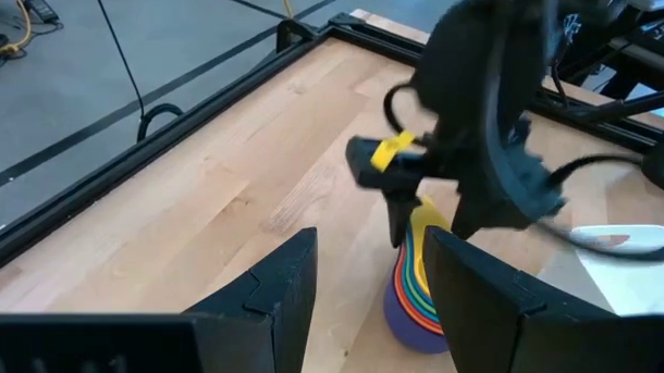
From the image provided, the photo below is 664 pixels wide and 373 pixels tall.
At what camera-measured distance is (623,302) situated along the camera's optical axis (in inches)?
14.36

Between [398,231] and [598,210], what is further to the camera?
[598,210]

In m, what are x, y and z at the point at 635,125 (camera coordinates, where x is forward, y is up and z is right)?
(0.594, 0.106, 0.526)

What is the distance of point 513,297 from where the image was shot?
6.2 centimetres

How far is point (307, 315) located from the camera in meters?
0.089

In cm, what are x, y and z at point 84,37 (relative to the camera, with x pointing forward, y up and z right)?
(219.6, 92.5, -153.5)

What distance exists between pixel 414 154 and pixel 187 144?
1.014ft

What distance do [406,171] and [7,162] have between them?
1.851m

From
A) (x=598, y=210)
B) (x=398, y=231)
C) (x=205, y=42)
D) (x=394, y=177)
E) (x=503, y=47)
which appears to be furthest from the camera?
(x=205, y=42)

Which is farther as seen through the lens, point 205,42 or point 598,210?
point 205,42

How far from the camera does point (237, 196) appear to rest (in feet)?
1.314

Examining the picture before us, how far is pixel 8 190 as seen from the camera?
4.524 feet

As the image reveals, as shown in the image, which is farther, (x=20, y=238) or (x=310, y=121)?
(x=310, y=121)

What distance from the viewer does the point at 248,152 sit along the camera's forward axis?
452 millimetres

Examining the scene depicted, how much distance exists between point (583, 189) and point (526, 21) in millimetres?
443

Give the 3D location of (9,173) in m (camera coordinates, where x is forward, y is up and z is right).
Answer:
(1.435, 0.053, -1.302)

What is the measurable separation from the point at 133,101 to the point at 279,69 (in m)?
1.591

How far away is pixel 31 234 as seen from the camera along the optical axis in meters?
0.323

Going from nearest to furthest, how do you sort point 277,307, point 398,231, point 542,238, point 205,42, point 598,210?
point 277,307 → point 398,231 → point 542,238 → point 598,210 → point 205,42

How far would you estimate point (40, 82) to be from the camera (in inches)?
72.87

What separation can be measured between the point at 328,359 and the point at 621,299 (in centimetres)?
32.3

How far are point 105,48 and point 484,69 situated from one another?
2577mm

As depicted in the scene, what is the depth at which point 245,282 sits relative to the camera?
0.071m
